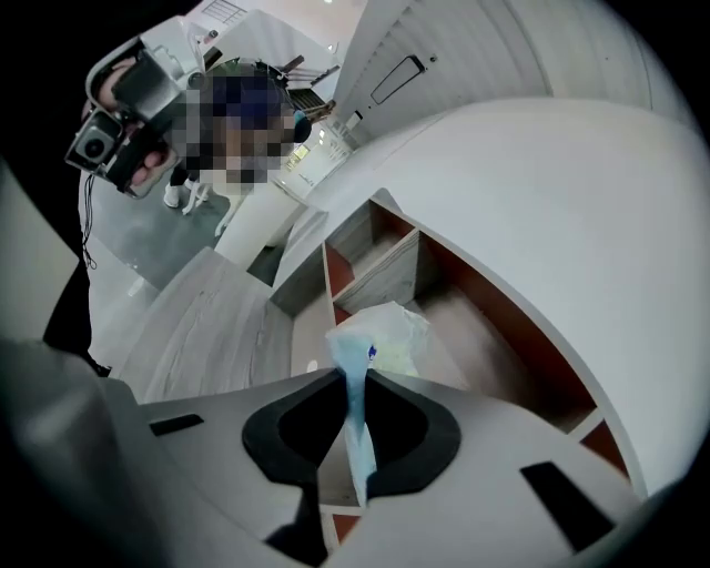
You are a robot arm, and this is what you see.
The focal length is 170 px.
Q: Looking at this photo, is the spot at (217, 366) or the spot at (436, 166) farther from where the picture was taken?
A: the spot at (436, 166)
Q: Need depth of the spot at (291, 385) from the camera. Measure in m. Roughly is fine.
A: 0.08 meters
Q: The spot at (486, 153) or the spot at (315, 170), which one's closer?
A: the spot at (486, 153)
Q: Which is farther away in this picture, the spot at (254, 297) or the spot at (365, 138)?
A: the spot at (365, 138)
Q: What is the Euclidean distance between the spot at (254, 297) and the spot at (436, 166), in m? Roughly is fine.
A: 0.96 meters
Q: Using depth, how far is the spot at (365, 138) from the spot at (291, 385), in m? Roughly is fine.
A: 4.52 meters
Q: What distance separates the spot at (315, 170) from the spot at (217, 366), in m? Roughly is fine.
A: 4.52 meters
